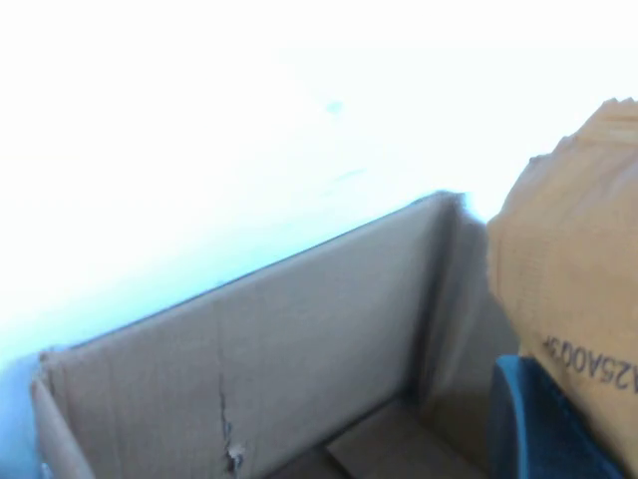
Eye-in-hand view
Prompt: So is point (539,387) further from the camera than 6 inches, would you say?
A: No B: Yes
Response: A

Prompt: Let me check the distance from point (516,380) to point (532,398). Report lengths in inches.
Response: 0.2 inches

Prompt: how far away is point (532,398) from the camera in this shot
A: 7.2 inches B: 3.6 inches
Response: B

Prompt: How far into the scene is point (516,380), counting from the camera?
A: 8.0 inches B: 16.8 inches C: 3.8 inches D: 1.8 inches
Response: C

